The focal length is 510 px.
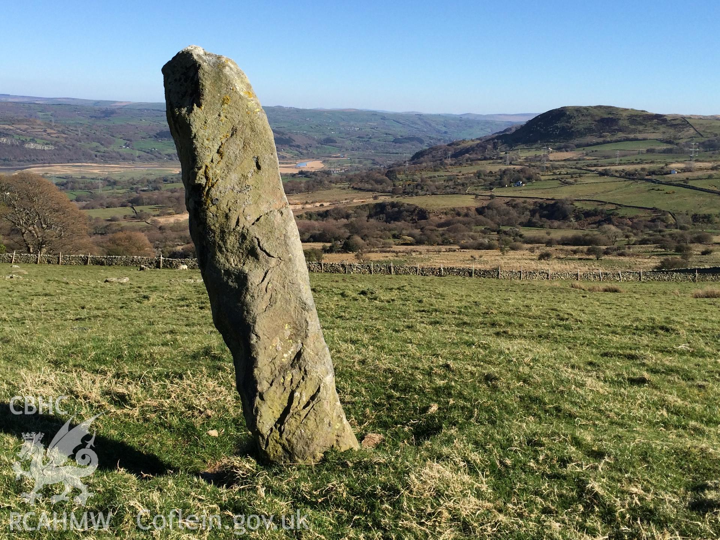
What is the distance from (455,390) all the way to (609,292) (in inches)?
1134

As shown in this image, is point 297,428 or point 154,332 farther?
point 154,332

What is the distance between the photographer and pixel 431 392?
9.75 m

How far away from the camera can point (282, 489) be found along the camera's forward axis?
6395 mm

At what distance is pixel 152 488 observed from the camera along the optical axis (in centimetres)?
636

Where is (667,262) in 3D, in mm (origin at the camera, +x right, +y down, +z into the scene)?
(35324, -841, 58812)

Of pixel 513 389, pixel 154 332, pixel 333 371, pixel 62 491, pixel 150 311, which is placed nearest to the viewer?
pixel 62 491

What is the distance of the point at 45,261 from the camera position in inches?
1725

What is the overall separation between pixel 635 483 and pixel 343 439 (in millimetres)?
3854

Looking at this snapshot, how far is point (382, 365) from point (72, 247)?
49.7 m

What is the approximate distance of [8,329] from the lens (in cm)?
1477

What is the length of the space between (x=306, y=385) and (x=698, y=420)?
7.08m

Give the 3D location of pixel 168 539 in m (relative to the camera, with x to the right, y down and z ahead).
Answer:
(-2.06, 2.89, 5.49)

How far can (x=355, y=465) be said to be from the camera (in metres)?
6.91

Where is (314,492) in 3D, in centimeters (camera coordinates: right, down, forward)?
(-56, 272, 625)

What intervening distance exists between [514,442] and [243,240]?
484cm

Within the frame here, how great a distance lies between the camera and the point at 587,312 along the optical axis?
843 inches

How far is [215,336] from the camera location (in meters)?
14.6

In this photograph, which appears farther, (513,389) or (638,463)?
(513,389)

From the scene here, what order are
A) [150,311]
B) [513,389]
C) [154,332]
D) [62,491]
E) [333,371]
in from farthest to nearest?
[150,311] → [154,332] → [513,389] → [333,371] → [62,491]

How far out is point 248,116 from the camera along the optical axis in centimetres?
729

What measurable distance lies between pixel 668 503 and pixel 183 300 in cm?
1994
